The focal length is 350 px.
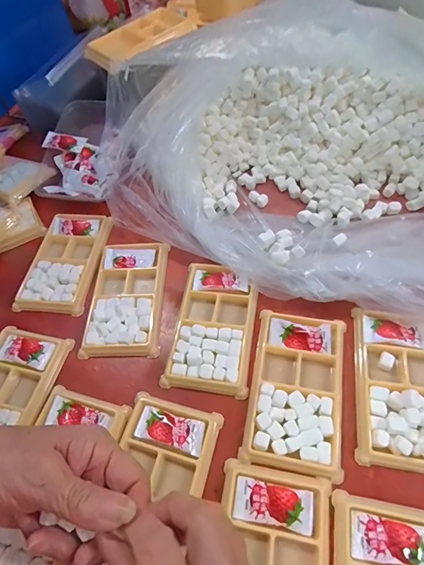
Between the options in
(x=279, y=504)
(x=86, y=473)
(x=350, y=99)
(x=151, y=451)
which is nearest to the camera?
(x=86, y=473)

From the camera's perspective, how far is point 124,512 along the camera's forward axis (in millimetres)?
189

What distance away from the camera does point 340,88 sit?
1.380 feet

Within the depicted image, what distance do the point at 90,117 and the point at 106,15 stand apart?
1.248ft

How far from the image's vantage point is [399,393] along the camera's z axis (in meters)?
0.291

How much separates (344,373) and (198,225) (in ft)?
0.698

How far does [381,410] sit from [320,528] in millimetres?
101

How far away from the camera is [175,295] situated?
1.266 feet

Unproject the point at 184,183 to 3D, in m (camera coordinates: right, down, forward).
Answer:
(-0.032, -0.117, 0.418)

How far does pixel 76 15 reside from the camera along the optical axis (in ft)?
2.558

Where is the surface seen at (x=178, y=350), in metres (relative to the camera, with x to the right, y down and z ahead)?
(-0.032, 0.064, 0.333)

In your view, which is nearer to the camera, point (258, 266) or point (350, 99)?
point (258, 266)

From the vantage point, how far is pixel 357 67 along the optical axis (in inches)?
16.20

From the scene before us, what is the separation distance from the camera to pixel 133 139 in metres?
0.462

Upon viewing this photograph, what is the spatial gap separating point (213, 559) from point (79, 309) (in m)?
0.271

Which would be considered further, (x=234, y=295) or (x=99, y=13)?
(x=99, y=13)

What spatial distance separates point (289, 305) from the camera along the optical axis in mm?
362

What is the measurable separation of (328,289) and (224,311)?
106 mm

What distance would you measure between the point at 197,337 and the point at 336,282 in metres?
0.143

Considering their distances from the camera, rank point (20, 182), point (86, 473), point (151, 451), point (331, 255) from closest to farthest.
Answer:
point (86, 473)
point (151, 451)
point (331, 255)
point (20, 182)

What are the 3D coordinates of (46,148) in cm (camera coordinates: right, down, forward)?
(-22.5, -18.2, 47.9)

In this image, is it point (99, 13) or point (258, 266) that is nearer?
point (258, 266)

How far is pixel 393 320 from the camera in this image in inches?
12.91
